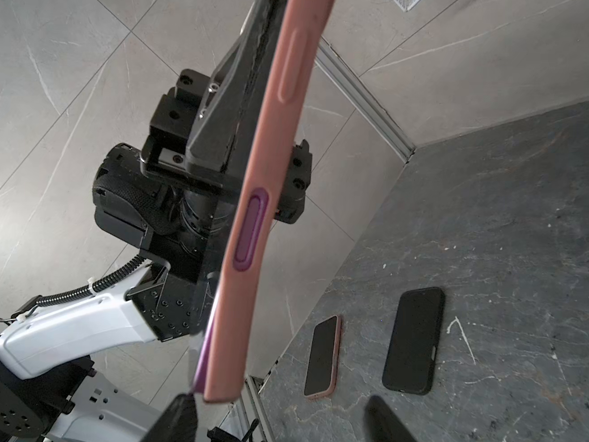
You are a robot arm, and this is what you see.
<question>What's the forward offset of the pink phone case at (276, 153) from the fingertips along the tool axis, in inches? Return JSON.</question>
<answer>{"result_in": 0.8}</answer>
<question>the move, not forward, that aims the claw at the pink phone case at (276, 153), in inches? Return JSON. Use signs: + is right and up.</question>
<answer>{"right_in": 0.0, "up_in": 2.7}</answer>
